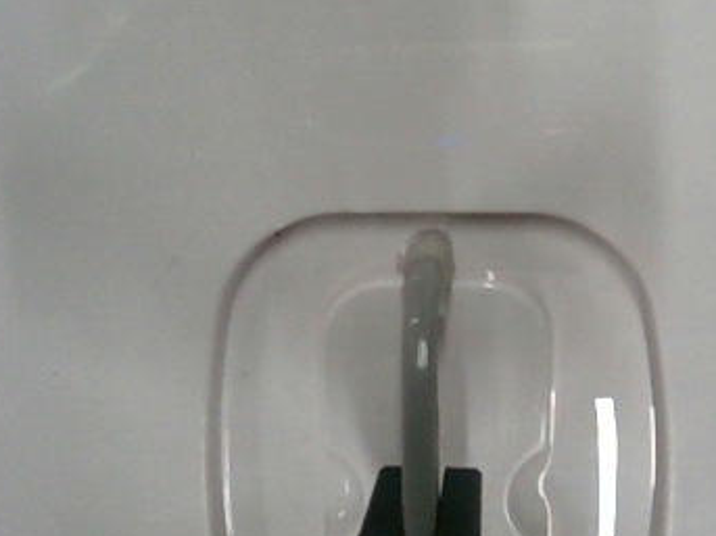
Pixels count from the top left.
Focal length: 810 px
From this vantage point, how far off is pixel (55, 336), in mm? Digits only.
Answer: 175
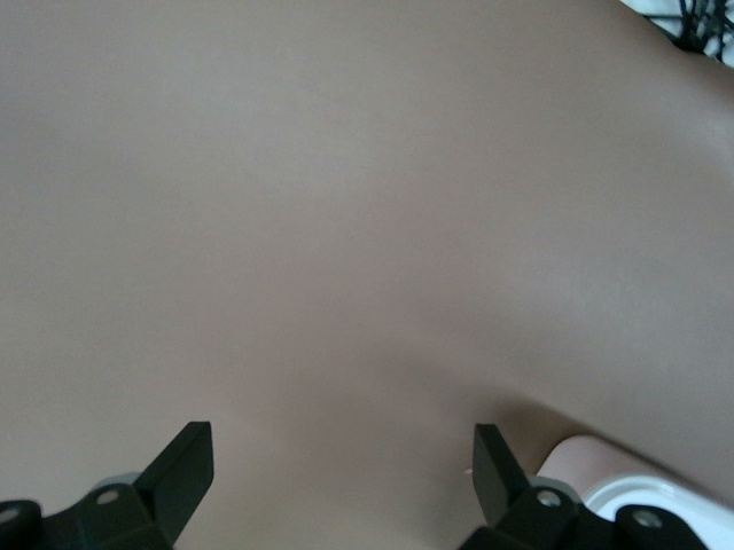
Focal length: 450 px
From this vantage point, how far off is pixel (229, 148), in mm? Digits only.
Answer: 543
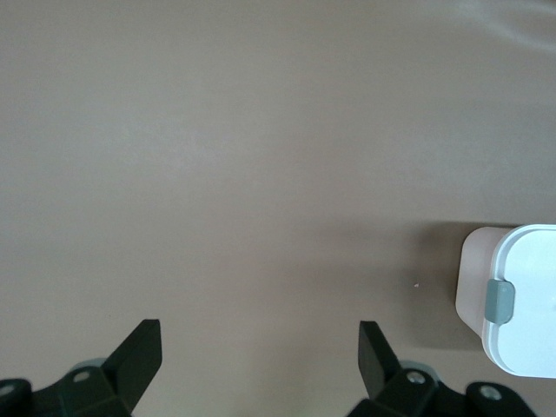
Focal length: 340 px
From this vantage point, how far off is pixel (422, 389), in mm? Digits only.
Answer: 98
